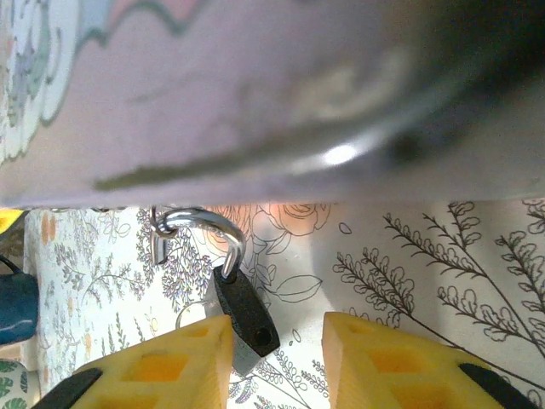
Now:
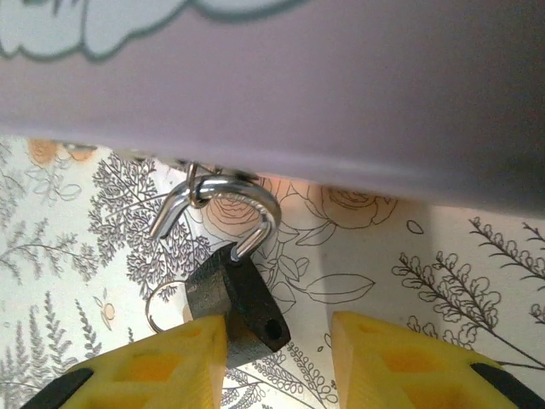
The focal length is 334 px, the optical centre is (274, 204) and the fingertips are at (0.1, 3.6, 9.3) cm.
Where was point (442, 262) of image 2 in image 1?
[367, 256]
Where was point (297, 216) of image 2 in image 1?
[264, 230]
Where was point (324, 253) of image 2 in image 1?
[285, 259]
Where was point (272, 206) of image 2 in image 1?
[232, 230]
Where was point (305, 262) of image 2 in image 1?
[273, 268]
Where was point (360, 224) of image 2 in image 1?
[307, 231]
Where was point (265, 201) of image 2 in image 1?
[225, 226]
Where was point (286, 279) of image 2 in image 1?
[262, 285]
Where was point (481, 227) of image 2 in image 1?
[392, 221]
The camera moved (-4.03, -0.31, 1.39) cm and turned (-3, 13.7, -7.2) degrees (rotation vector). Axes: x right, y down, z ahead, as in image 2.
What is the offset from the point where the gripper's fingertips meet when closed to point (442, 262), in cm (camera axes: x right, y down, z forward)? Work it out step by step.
Match in image 1: (367, 256)
Lens distortion: small
With the camera's turn undone = (367, 256) rotated by (3, -13.7, 7.2) degrees = (279, 243)
Parallax in x = 279 - 442 = -163 px
Pixels from centre = 279 - 274 = 5 px
Depth = (focal length * move right - pixels from centre * move ahead) / parallax = (334 * (-4.03) - 5 * 1.39) / (-163) = (-1346.02 - 6.95) / (-163) = -1352.97 / (-163) = 8.3 cm
Right of the camera = (x - centre x) * depth / focal length = (442 - 274) * 8.3 / 334 = 4.2 cm
Down from the camera = (y - centre y) * depth / focal length = (262 - 204) * 8.3 / 334 = 1.4 cm
From the fingertips = (right, down, depth) - fingertips = (4.2, 1.4, 8.3) - (0.1, 3.6, 9.3) = (4.1, -2.2, -1.0) cm
Between the fingers? no
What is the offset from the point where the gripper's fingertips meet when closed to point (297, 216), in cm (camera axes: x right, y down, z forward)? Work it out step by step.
Match in image 1: (264, 230)
Lens distortion: small
With the camera's turn undone = (264, 230) rotated by (3, -13.7, 7.2) degrees = (180, 206)
Parallax in x = 180 - 297 = -117 px
Pixels from centre = 180 - 274 = -94 px
Depth = (focal length * move right - pixels from centre * move ahead) / parallax = (334 * (-4.03) - (-94) * 1.39) / (-117) = (-1346.02 - (-130.66)) / (-117) = -1215.36 / (-117) = 10.4 cm
Right of the camera = (x - centre x) * depth / focal length = (297 - 274) * 10.4 / 334 = 0.7 cm
Down from the camera = (y - centre y) * depth / focal length = (216 - 204) * 10.4 / 334 = 0.4 cm
From the fingertips = (right, down, depth) - fingertips = (0.7, 0.4, 10.4) - (0.1, 3.6, 9.3) = (0.6, -3.2, 1.1) cm
Between the fingers? no
